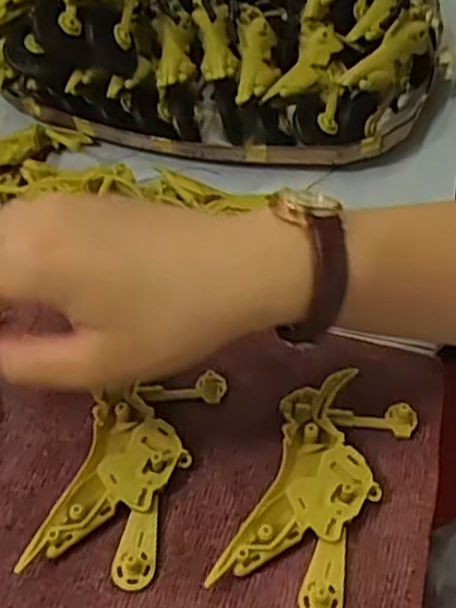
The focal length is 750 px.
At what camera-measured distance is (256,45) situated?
1.457 ft

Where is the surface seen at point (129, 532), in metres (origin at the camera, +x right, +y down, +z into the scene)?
(-0.038, 0.089, 0.304)

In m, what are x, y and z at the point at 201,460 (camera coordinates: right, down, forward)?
(-0.011, 0.066, 0.324)

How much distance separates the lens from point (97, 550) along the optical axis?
304 millimetres

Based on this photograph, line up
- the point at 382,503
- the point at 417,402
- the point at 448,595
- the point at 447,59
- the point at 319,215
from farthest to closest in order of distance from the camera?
the point at 447,59, the point at 448,595, the point at 417,402, the point at 382,503, the point at 319,215

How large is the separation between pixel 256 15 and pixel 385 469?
0.284m

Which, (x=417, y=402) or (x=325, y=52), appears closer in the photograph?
(x=417, y=402)

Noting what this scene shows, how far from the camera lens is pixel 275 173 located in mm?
447

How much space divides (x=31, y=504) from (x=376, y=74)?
11.19 inches

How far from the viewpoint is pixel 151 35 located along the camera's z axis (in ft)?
1.495

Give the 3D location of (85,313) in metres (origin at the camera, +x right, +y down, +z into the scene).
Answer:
(-0.047, 0.003, 0.255)

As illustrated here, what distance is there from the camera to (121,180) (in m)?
0.416

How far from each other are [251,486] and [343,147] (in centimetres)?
20.5

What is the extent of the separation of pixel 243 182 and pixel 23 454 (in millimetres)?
213

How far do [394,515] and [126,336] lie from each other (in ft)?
0.441

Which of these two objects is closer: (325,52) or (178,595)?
(178,595)

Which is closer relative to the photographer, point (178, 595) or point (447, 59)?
point (178, 595)

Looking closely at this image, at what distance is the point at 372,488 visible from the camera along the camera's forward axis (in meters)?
0.304

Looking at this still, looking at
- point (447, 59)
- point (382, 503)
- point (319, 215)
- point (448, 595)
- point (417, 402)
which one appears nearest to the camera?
point (319, 215)

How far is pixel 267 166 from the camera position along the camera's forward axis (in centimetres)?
44.0

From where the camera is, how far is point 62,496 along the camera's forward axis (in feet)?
1.016

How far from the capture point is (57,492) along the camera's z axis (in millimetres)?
322
